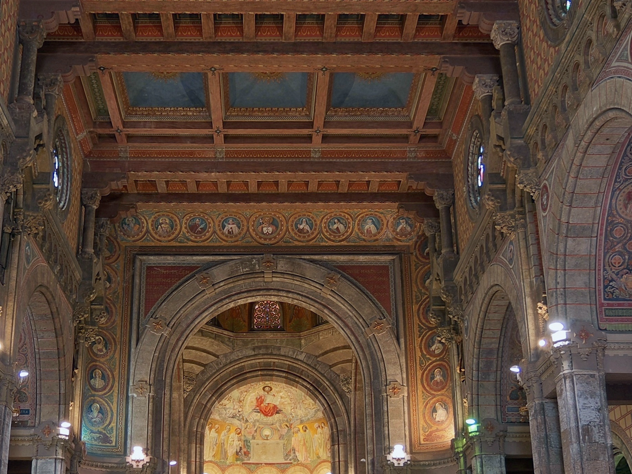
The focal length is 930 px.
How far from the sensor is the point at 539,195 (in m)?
19.7

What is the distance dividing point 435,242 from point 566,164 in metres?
12.2

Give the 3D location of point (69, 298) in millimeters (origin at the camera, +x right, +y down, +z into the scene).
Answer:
(-6965, 1754, 25909)

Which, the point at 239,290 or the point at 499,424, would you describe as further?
the point at 239,290

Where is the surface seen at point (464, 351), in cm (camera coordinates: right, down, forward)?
(435, 338, 2733)

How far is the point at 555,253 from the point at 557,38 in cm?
426

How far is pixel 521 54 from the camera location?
22136 mm

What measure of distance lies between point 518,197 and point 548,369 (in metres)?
4.24

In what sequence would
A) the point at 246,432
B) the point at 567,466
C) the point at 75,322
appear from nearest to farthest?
the point at 567,466
the point at 75,322
the point at 246,432

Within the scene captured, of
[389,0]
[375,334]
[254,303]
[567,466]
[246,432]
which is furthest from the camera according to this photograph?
[246,432]

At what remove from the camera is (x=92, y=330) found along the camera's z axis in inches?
1133

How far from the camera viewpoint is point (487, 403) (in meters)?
25.4

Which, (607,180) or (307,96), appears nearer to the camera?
(607,180)

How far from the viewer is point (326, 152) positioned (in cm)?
2954

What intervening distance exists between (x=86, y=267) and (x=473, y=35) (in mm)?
12911

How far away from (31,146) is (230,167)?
9.98 metres

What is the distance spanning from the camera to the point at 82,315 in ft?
88.1

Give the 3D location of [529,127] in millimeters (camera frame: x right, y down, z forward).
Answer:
(4584, -2326, 20400)

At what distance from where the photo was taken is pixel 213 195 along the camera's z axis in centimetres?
3155

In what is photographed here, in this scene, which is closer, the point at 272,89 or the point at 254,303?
the point at 272,89

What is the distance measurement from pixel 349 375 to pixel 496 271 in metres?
18.8

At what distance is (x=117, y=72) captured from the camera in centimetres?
2593

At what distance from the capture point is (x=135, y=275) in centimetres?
3162
